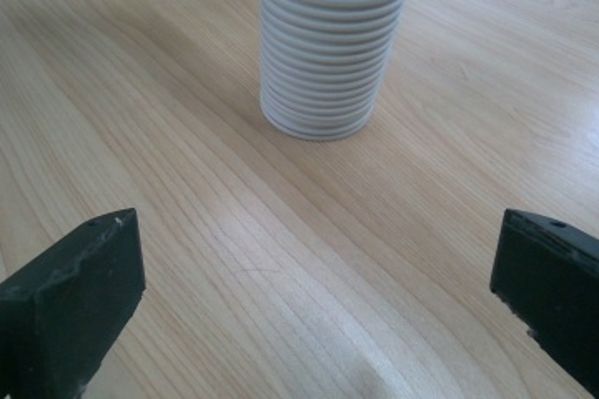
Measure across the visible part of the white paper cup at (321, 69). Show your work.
Physical size ≈ 6.6 cm
Opposite edges: (262, 69), (383, 69)
Apparent size = 383 − 262 = 121 px
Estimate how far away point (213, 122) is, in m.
0.223
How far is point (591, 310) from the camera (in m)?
0.063
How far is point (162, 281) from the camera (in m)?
0.162
